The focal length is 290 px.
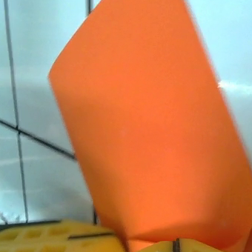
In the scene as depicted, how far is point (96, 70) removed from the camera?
13.2 cm

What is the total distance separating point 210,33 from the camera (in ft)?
0.287

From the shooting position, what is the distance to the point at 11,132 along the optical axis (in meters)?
0.240

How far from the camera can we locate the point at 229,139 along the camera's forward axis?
8.6 cm

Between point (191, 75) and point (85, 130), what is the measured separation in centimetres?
6.9

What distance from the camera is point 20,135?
0.226 metres

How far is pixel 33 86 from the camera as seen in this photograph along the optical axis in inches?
7.66

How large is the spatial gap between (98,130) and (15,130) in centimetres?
11.7

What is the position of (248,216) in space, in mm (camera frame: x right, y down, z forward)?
(37, 28, 83)

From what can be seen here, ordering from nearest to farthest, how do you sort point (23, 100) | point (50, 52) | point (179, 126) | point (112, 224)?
point (179, 126) < point (112, 224) < point (50, 52) < point (23, 100)

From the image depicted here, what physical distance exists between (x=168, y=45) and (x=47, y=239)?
10.1cm

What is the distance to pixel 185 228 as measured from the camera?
104 millimetres

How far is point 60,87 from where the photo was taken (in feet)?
0.518

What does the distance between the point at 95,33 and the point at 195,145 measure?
0.066 m

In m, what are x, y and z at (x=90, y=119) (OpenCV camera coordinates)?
(-0.016, -0.003, 0.141)

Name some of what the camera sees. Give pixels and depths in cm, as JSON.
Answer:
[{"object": "paper", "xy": [156, 139], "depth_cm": 11.1}]

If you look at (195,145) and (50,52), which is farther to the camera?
(50,52)
